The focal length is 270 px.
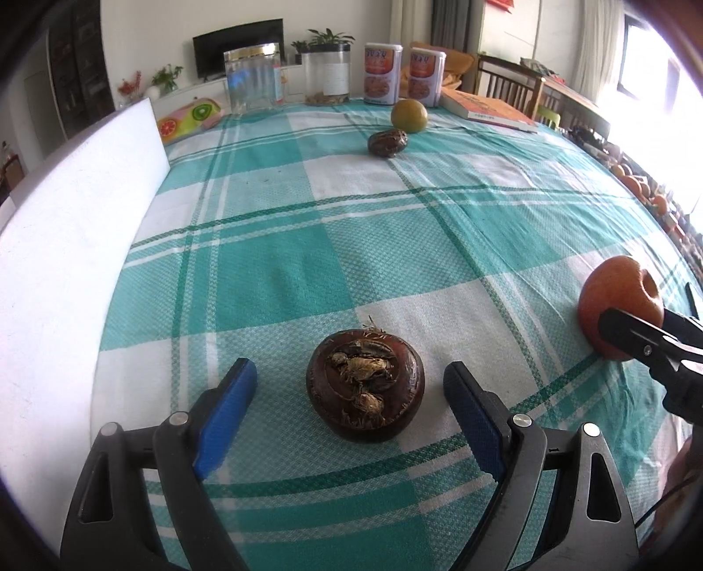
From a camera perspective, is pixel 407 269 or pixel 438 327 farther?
pixel 407 269

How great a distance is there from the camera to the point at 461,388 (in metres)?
0.092

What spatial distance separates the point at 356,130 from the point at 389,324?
0.272 m

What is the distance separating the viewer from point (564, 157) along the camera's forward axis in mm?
335

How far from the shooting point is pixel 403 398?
0.293 feet

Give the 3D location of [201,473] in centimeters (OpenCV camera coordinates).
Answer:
(-4.0, 5.0, 5.4)

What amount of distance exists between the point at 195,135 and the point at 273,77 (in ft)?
0.496

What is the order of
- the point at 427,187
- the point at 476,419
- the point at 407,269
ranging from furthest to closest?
1. the point at 427,187
2. the point at 407,269
3. the point at 476,419

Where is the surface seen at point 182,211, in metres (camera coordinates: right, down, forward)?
(-0.141, -0.068, 0.194)

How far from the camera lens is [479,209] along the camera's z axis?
19.8 cm

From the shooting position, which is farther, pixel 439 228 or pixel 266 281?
pixel 439 228

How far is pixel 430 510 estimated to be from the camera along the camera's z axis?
78 millimetres

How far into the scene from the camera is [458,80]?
133.0cm

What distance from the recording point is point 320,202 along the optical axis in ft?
0.640

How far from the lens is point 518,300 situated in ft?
0.465

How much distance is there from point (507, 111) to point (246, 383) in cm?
63.4

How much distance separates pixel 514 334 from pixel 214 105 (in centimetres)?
47.4

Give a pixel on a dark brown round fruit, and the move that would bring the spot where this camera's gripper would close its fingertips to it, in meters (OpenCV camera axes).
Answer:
(365, 392), offset (0.006, 0.000, -0.042)

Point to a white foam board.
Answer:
(74, 245)
